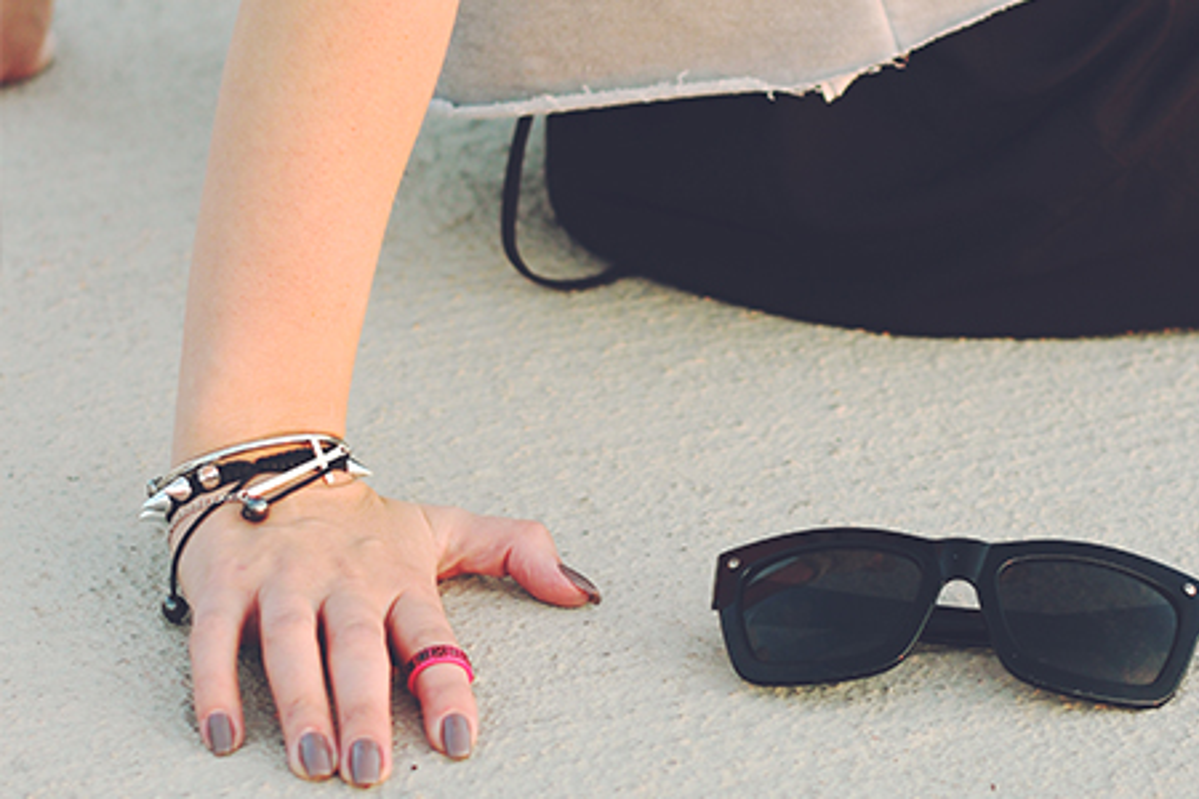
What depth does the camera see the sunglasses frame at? 627 mm from the camera.
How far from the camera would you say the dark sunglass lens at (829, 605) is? Roughly 617 mm from the viewpoint.
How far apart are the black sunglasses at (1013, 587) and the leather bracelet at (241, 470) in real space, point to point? They're about 230 mm apart.
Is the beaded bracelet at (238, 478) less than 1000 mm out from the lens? yes
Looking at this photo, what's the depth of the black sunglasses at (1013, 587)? Depth: 619 mm.
